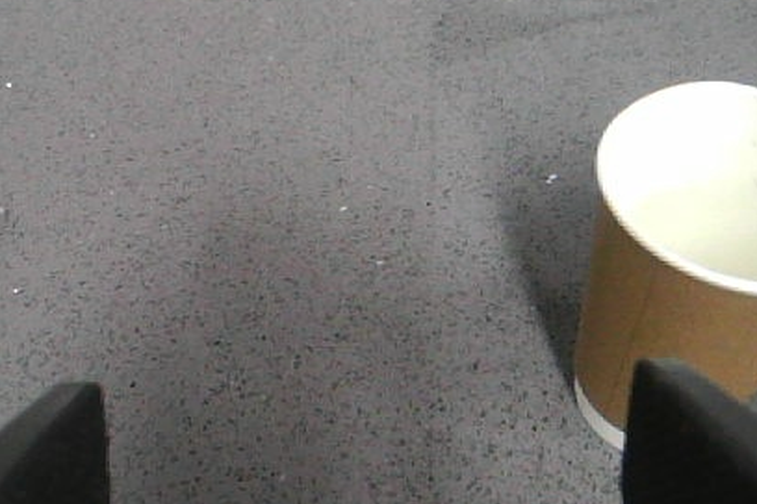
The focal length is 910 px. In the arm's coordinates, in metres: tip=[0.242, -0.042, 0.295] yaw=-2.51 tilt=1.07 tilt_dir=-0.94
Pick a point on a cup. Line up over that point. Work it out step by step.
Cup: at (743, 212)
Spot straight below the gripper: below the picture
Gap right in the picture ≈ 0.142 m
Gap up in the picture ≈ 0.150 m
Picture right, in the arm's axes = (cos(yaw), sin(yaw)) = (cos(-2.51), sin(-2.51)) = (-0.807, -0.590)
Picture up, in the arm's axes = (-sin(yaw), cos(yaw)) = (0.590, -0.807)
Move = gap right × picture right + gap up × picture up = 0.142 × (-0.807, -0.590) + 0.150 × (0.590, -0.807) = (-0.026, -0.205) m
Goal = tip + move = (0.242, -0.042) + (-0.026, -0.205) = (0.216, -0.247) m
Length of the move = √((-0.026)² + (-0.205)²) = 0.207 m
Lined up already (within 0.02 m)? 0.207 ≥ 0.02, so no
